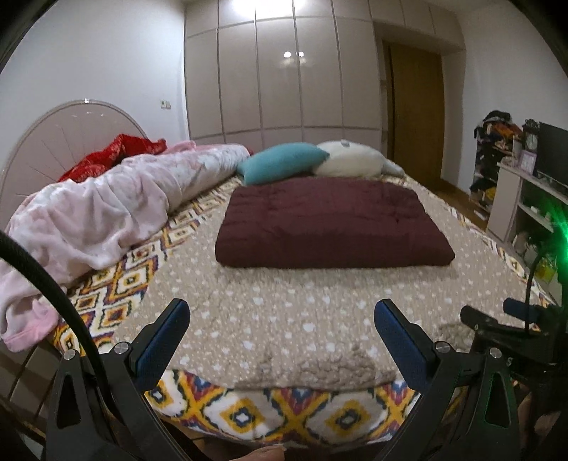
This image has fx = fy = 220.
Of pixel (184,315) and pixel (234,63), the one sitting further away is pixel (234,63).
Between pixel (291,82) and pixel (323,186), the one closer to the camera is pixel (323,186).
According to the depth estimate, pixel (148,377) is six centimetres from the camera.
